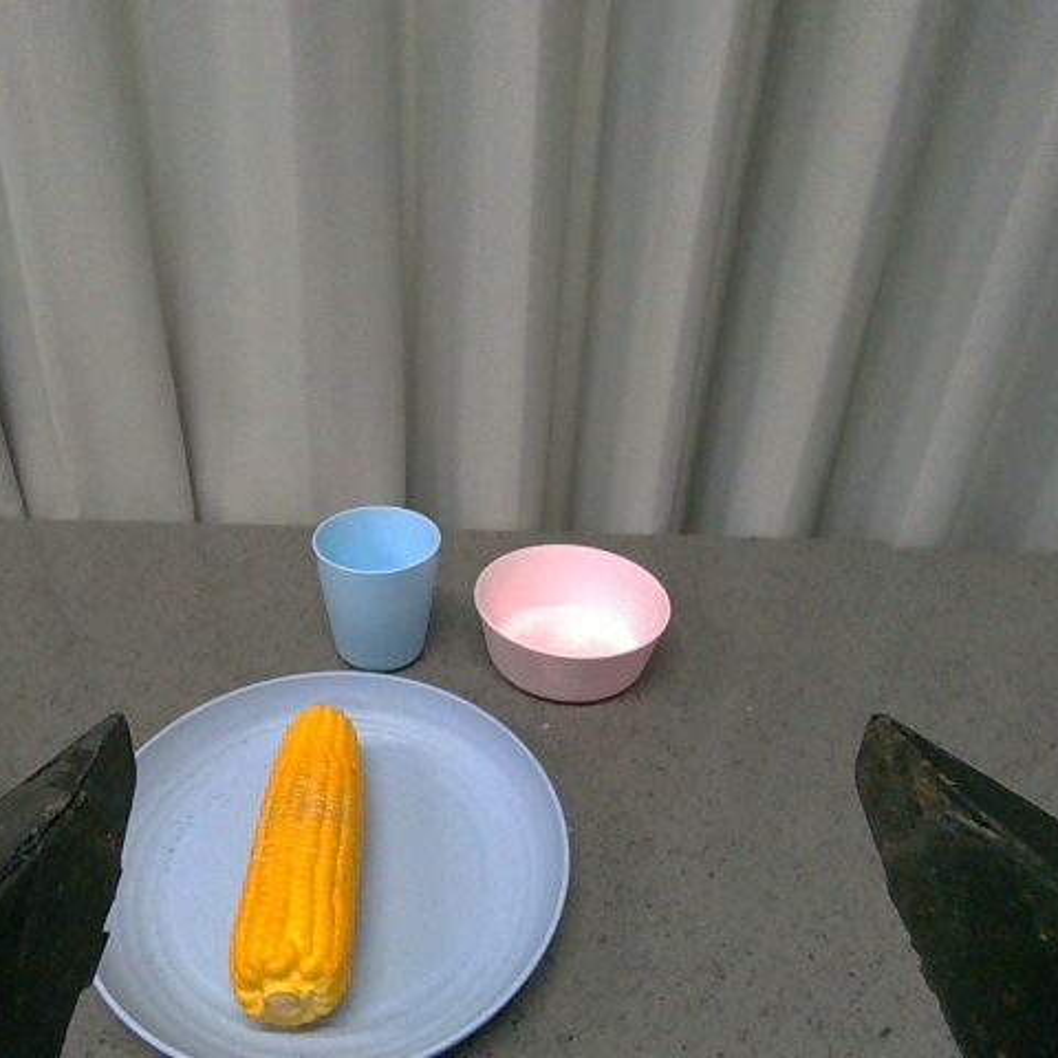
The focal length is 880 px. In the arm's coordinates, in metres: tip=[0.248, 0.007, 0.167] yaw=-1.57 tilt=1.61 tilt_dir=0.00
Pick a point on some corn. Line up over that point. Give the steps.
Corn: at (300, 856)
Spot straight below the gripper: below the picture
Error right in the picture: about -0.059 m
Error up in the picture: about 0.185 m
Picture right, in the arm's axes = (cos(yaw), sin(yaw)) = (cos(-1.57), sin(-1.57)) = (0.001, -1.000)
Picture up, in the arm's axes = (-sin(yaw), cos(yaw)) = (1.000, 0.001)
Move = error right * picture right + error up * picture up = -0.059 * (0.001, -1.000) + 0.185 * (1.000, 0.001) = (0.185, 0.059) m
New position = tip + move = (0.248, 0.007) + (0.185, 0.059) = (0.433, 0.066) m
Distance to move = sqrt(0.185^2 + 0.059^2) = 0.194 m
Lined up before the move (within 0.02 m)? 0.194 >= 0.02, so no
